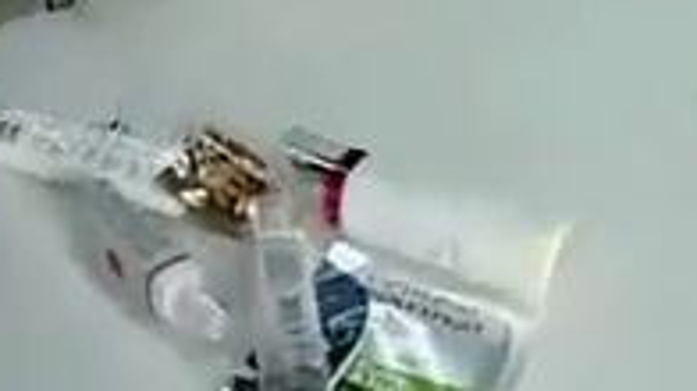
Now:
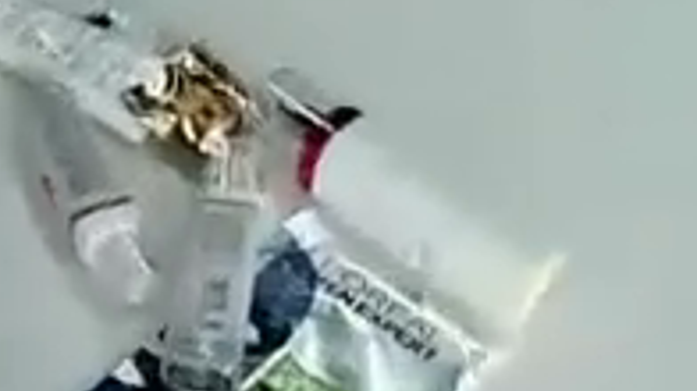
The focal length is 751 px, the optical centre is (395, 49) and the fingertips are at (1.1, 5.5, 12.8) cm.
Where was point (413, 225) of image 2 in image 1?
[436, 232]
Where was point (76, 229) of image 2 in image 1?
[152, 286]
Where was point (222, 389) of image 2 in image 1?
[315, 386]
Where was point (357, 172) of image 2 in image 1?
[376, 202]
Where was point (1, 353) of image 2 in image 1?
out of view
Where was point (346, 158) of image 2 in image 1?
[364, 192]
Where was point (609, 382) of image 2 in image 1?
[636, 322]
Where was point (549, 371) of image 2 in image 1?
[587, 324]
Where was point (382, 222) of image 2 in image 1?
[407, 237]
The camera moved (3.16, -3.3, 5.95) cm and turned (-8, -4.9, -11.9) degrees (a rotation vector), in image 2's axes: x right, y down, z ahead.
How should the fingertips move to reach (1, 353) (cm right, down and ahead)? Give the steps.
Match in image 1: out of view, so can't triangulate
Depth ≈ 24.9 cm
Right of the camera ≈ -15.5 cm
Down from the camera ≈ 12.0 cm
From the fingertips = (right, down, depth) − fingertips = (-15.5, 12.0, 24.9) − (1.1, 5.5, 12.8) = (-16.6, 6.5, 12.1) cm
Between the fingers? no
